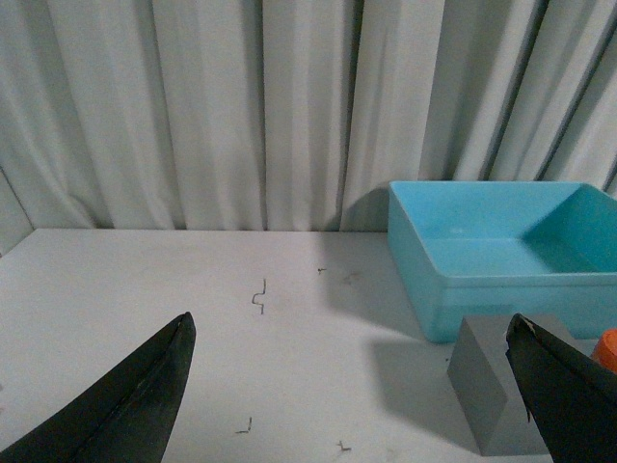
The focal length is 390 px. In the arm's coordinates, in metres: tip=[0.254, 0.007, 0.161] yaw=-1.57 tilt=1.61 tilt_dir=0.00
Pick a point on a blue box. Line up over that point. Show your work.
Blue box: at (521, 300)
Going straight down, the gripper lands: below the picture
Gap right in the picture ≈ 0.220 m
Gap up in the picture ≈ 0.237 m
Picture right, in the arm's axes = (cos(yaw), sin(yaw)) = (cos(-1.57), sin(-1.57)) = (0.001, -1.000)
Picture up, in the arm's axes = (-sin(yaw), cos(yaw)) = (1.000, 0.001)
Move = gap right * picture right + gap up * picture up = 0.220 * (0.001, -1.000) + 0.237 * (1.000, 0.001) = (0.237, -0.220) m
Target = tip + move = (0.254, 0.007) + (0.237, -0.220) = (0.491, -0.213) m
Length of the move = sqrt(0.237^2 + (-0.220)^2) = 0.323 m
Lined up before the move (within 0.02 m)? 0.323 >= 0.02, so no
